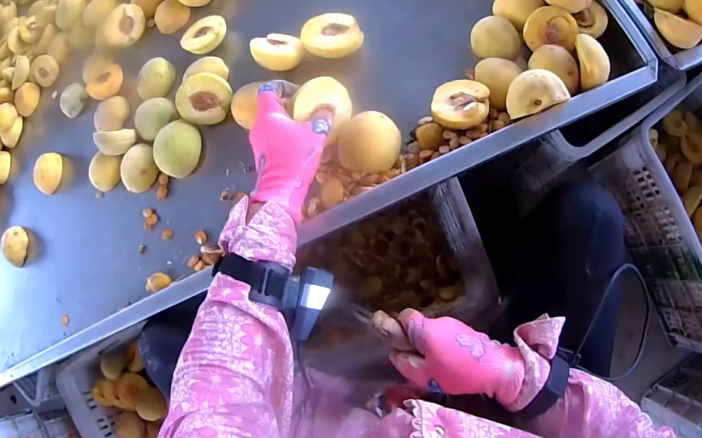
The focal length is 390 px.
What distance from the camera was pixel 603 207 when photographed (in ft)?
1.126

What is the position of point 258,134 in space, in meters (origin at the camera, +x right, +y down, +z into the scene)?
(-0.088, -0.081, 0.364)

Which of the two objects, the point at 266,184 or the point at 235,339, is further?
the point at 266,184

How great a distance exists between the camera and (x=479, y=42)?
16.37 inches

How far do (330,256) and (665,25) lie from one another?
696 mm

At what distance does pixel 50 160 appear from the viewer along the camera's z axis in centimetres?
52.7

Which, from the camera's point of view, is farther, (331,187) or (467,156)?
(331,187)

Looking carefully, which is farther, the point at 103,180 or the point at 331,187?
the point at 103,180

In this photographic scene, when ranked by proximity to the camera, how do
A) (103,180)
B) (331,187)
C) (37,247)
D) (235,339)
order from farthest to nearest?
(37,247) > (103,180) > (331,187) > (235,339)

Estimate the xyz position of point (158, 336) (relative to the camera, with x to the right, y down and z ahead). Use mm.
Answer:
(-223, 136, 404)

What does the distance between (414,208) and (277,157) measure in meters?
0.479

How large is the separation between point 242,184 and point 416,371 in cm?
29.1

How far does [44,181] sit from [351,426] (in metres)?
0.616

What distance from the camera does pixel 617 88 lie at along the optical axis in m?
0.350

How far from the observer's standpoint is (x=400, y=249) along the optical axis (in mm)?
722

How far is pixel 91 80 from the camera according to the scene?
19.83 inches

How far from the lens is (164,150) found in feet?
1.487

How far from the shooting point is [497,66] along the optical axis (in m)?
0.396

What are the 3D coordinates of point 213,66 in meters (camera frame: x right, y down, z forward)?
(-0.183, -0.204, 0.474)

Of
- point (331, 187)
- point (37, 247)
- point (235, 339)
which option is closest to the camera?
point (235, 339)

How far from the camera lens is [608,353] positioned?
369 millimetres

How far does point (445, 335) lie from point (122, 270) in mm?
434

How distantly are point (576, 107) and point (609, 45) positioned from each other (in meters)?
0.169
